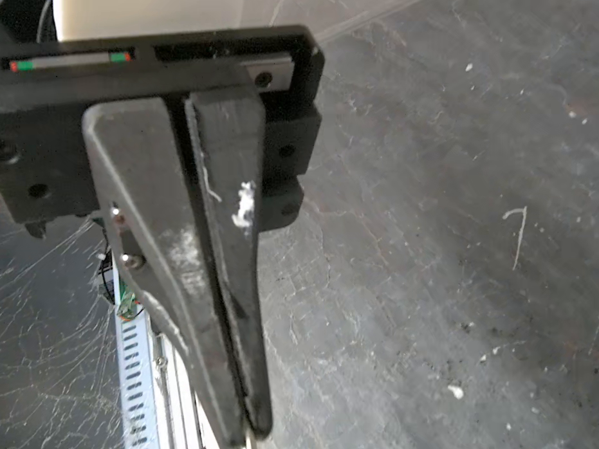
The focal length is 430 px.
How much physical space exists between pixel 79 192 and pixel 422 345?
372 millimetres

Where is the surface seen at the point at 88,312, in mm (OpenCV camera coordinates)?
(-263, 103, 510)

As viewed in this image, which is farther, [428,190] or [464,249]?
[428,190]

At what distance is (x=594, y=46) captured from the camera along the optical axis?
55.7 cm

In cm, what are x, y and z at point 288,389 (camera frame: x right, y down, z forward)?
(-1.3, 15.4, 42.9)

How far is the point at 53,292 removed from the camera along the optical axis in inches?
20.99

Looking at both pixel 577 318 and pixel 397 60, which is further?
pixel 397 60

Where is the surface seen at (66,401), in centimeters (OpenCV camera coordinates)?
(-26.4, 18.7, 46.0)

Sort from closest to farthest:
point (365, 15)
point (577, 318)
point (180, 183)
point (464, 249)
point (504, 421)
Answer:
point (180, 183) → point (504, 421) → point (577, 318) → point (464, 249) → point (365, 15)

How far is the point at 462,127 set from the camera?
53.8 cm

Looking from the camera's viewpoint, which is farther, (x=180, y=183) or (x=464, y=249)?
(x=464, y=249)

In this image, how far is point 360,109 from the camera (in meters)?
0.583

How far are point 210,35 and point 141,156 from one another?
46 millimetres

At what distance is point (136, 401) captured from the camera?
44.6cm

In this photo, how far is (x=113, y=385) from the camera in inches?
18.07

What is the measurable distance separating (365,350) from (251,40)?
357 millimetres

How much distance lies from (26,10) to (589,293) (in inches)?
18.80

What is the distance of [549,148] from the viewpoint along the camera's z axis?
503 mm

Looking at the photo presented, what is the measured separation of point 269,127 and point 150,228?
0.059 meters

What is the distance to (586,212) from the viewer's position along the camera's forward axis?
0.461 metres

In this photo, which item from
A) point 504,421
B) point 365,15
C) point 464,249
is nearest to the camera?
point 504,421

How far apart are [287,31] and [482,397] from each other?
0.369 m

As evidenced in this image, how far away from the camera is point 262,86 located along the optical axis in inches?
5.36
